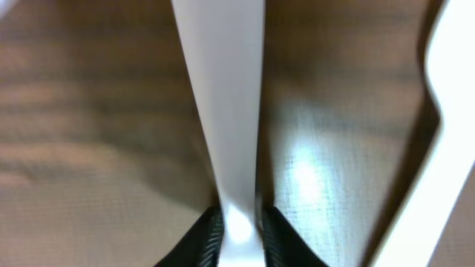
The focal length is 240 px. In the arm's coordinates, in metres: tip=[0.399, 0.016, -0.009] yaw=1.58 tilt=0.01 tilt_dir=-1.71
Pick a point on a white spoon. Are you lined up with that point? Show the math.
White spoon: at (408, 245)
Spot straight below the gripper: (237, 218)
Error right in the image ~ 0.074 m
Error up in the image ~ -0.015 m
Image right, in the arm's axes = (cos(yaw), sin(yaw)) = (cos(1.58), sin(1.58)) = (-0.009, 1.000)
Image up, in the arm's axes = (-sin(yaw), cos(yaw)) = (-1.000, -0.009)
Move = error right * image right + error up * image up = 0.074 * (-0.009, 1.000) + (-0.015) * (-1.000, -0.009) = (0.014, 0.074) m
New position = tip + move = (0.399, 0.016) + (0.014, 0.074) = (0.413, 0.090) m
Distance to move = sqrt(0.014**2 + 0.074**2) = 0.075 m
Lined up (within 0.02 m)? 0.075 >= 0.02, so no
